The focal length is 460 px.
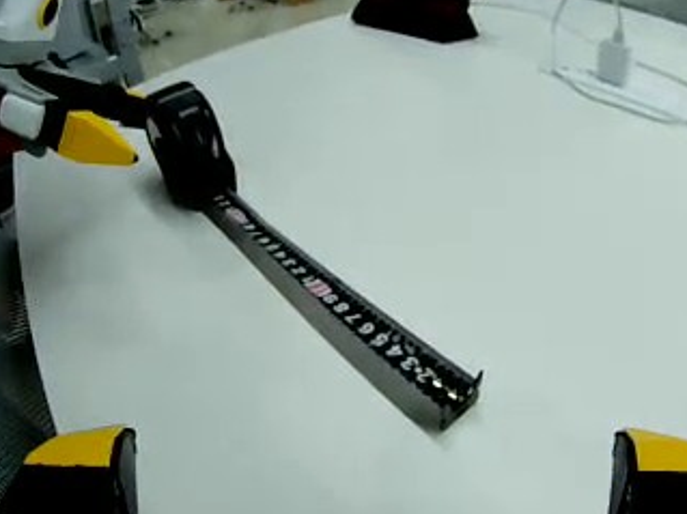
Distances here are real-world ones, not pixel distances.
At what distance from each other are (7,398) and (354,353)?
0.732 ft

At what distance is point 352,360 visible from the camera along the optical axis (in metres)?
0.219

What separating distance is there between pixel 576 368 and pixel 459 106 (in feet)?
0.929

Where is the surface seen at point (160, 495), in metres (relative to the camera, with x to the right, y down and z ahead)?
(-0.083, 0.109, 0.174)

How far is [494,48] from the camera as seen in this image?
518 mm

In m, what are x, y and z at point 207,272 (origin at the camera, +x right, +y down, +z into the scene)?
(-0.085, 0.011, 0.278)

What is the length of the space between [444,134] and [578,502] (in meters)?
0.298

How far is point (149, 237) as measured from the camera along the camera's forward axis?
308mm

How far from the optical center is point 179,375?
22.2 cm

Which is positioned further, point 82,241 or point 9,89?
point 82,241

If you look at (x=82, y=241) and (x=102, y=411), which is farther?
(x=82, y=241)

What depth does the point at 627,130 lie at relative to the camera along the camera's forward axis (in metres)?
0.347

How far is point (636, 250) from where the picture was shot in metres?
0.245

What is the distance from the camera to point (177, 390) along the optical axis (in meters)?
0.215

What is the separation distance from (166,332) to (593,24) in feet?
2.429

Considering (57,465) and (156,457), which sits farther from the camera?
(156,457)

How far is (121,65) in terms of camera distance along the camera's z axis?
100.0cm

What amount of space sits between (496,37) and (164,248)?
509 millimetres

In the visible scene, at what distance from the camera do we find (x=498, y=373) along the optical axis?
0.204 metres

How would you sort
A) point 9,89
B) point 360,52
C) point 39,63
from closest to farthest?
point 9,89 < point 39,63 < point 360,52

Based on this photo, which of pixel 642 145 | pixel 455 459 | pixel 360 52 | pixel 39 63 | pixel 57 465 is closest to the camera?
pixel 57 465

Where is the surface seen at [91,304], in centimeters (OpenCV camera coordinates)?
(-16.5, 3.4, 26.6)

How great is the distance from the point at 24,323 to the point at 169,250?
5.33 inches
